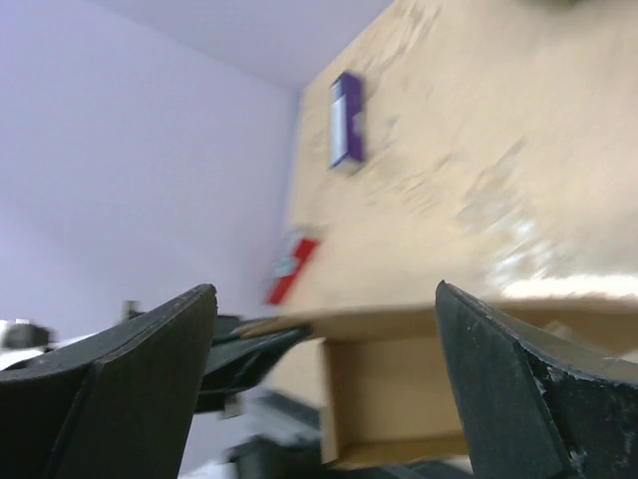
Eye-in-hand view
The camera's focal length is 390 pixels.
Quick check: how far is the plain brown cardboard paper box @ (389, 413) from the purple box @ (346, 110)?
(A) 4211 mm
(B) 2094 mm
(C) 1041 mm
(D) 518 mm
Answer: D
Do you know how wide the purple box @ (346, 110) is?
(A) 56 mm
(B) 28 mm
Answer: A
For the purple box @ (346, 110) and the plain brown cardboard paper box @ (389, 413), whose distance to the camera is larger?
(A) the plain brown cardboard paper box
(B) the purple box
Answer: B
